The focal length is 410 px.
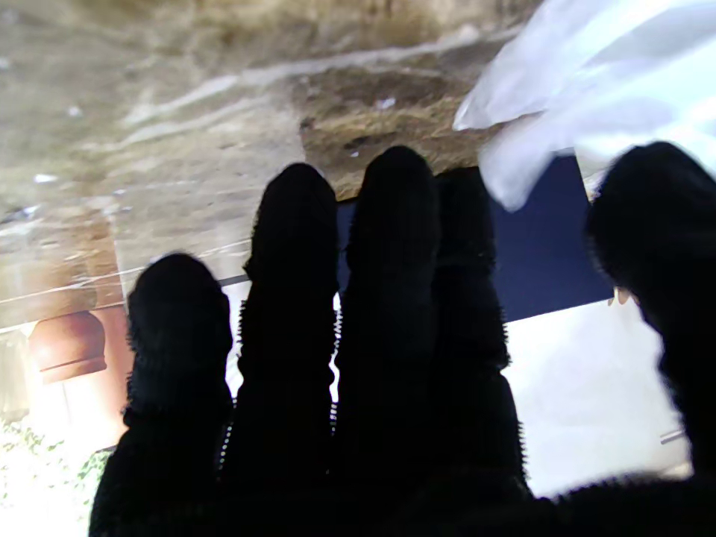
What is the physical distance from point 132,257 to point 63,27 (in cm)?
18.5

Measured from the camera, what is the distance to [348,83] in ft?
0.299

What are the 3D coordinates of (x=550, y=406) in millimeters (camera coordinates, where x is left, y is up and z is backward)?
(-280, -200, -582)

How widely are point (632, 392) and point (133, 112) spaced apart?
0.718m

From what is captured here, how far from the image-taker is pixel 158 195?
13.5cm

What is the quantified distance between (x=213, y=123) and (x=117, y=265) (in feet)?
0.581

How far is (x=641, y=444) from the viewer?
1.904 ft

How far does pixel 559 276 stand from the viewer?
0.188 meters

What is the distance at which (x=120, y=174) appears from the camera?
4.40 inches

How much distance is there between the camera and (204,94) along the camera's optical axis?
83mm

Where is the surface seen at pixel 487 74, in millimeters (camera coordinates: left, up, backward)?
(-33, 49, -101)

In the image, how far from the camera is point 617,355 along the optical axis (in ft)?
1.982

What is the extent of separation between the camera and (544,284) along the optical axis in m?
0.188

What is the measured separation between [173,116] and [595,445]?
684mm

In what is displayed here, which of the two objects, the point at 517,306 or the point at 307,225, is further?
the point at 517,306

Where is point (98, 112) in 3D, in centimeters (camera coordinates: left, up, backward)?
(5.0, 3.0, -8.0)

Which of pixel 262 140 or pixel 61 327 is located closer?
pixel 262 140

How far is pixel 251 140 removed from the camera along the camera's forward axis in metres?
0.110

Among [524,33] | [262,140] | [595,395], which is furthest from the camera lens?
[595,395]

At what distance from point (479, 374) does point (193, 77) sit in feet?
0.283

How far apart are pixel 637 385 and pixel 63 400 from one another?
2.510 ft

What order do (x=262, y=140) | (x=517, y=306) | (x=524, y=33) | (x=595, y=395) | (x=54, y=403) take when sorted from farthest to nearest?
(x=595, y=395) > (x=54, y=403) > (x=517, y=306) > (x=262, y=140) > (x=524, y=33)

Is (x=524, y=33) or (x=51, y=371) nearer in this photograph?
(x=524, y=33)
